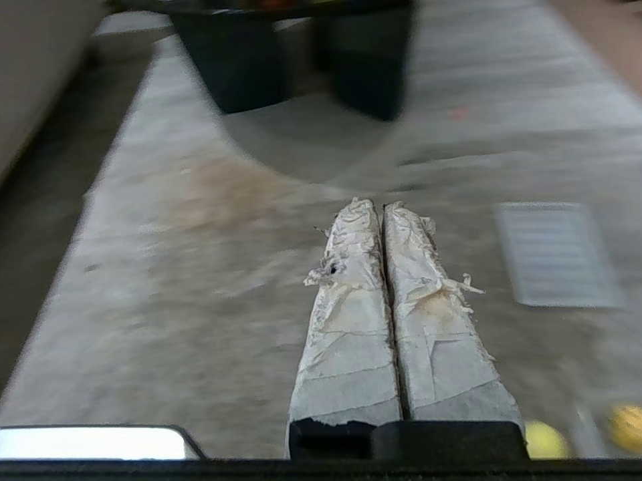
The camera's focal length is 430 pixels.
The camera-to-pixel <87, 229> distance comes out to 1.07 m.
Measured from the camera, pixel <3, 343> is 0.88 m away.
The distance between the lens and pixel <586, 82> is 1.27 m.
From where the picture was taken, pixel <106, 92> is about 1.52 m away.
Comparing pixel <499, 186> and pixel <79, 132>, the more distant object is pixel <79, 132>.
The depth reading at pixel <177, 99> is 1.44 m.
